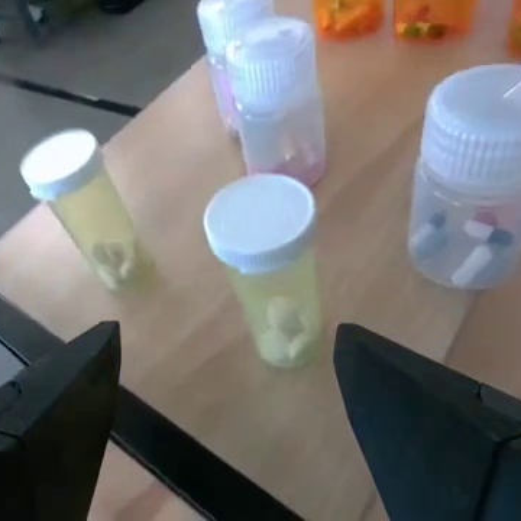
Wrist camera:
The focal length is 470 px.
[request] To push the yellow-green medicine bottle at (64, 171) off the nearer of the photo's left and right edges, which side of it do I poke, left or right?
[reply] right
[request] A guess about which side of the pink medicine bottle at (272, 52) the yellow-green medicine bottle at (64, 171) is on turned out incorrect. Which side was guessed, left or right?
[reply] right
